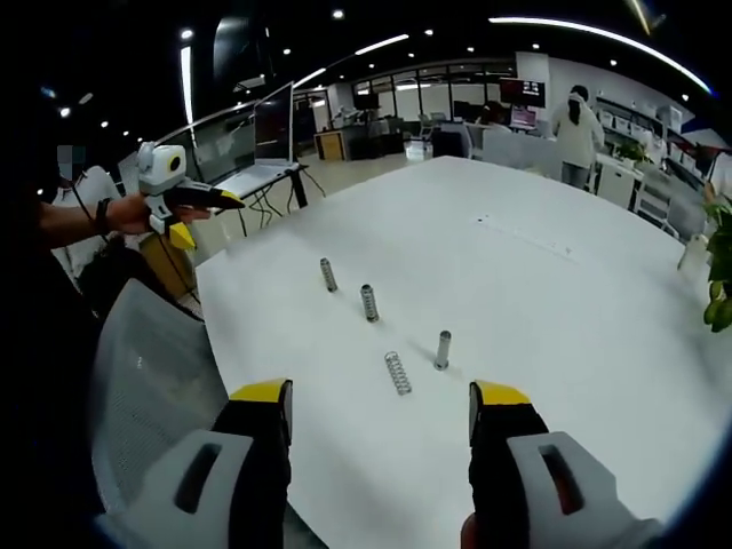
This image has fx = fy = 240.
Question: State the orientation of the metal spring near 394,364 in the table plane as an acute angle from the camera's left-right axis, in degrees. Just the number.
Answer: 75

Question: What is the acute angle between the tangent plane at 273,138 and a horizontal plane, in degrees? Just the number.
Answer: 78

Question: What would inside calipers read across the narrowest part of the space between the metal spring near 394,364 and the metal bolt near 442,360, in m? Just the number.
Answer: 0.03

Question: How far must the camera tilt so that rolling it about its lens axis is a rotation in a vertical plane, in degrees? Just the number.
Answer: 38

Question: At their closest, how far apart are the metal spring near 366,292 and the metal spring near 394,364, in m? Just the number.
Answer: 0.06

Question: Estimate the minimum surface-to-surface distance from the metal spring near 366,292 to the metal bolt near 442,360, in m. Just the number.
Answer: 0.10

